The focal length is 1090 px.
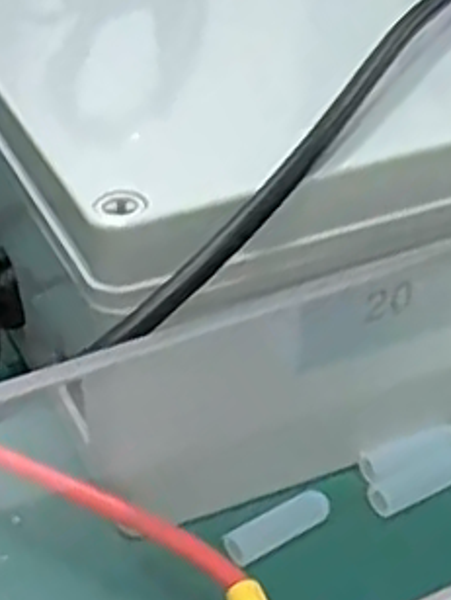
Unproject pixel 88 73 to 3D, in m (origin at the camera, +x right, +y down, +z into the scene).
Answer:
(-0.059, -0.096, 0.480)

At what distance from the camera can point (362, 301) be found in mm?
267

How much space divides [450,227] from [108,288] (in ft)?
0.281

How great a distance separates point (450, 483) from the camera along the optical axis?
0.315 meters

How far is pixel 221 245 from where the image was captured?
0.736ft

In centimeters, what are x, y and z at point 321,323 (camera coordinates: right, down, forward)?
(2.3, 0.6, 26.3)

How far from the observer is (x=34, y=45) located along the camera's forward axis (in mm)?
459

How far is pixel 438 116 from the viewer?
259 millimetres

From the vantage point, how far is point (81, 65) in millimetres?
476

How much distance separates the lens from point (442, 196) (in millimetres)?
261

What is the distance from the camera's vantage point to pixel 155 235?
0.232m

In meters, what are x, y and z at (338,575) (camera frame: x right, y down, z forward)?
(0.032, 0.079, 0.308)

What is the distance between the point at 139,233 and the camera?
0.231m

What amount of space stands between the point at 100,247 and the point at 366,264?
0.066 meters
